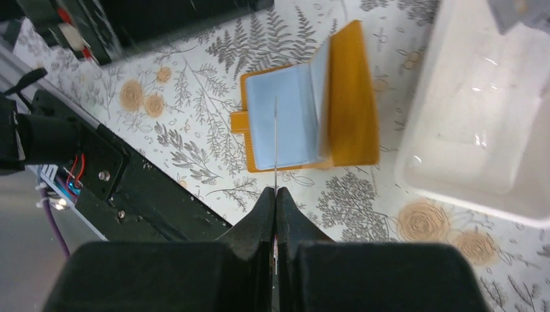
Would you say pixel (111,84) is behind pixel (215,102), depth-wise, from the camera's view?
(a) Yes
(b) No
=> a
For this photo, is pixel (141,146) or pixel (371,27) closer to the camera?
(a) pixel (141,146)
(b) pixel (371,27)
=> b
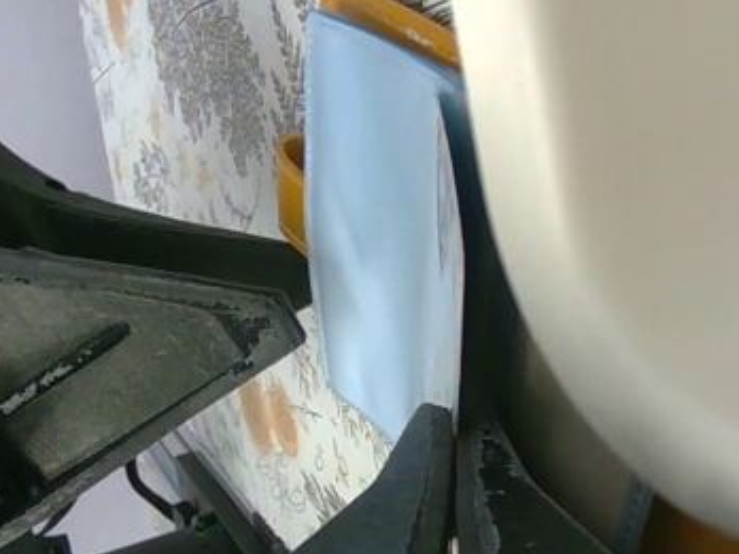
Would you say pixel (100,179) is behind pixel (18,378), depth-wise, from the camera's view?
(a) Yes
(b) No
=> a
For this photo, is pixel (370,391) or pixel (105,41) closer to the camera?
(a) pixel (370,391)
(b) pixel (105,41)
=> a
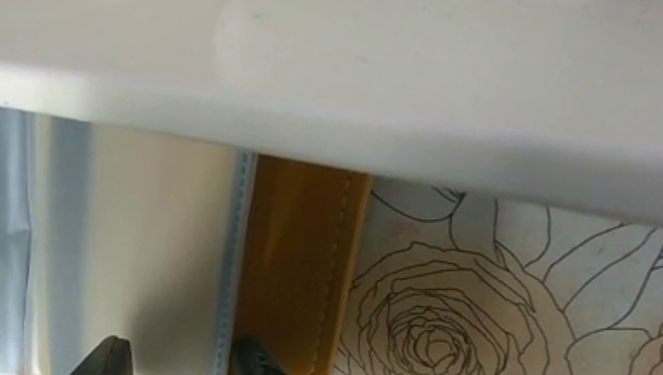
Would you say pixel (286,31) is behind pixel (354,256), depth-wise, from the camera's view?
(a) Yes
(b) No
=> b
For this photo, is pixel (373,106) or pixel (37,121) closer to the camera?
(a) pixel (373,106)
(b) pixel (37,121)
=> a
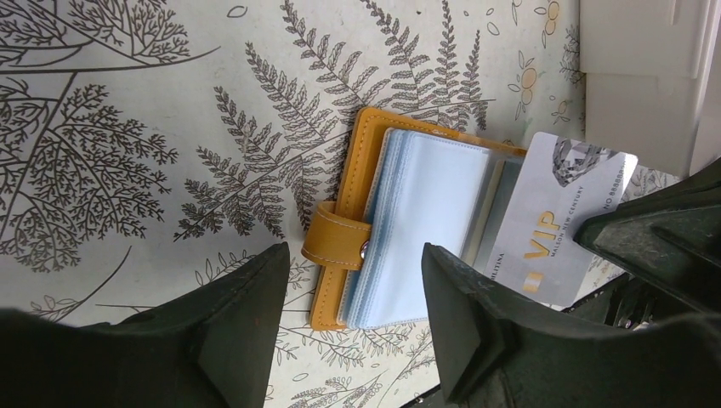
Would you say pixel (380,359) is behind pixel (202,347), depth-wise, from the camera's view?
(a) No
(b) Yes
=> b
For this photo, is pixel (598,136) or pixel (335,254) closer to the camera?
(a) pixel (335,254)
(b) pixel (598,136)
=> a
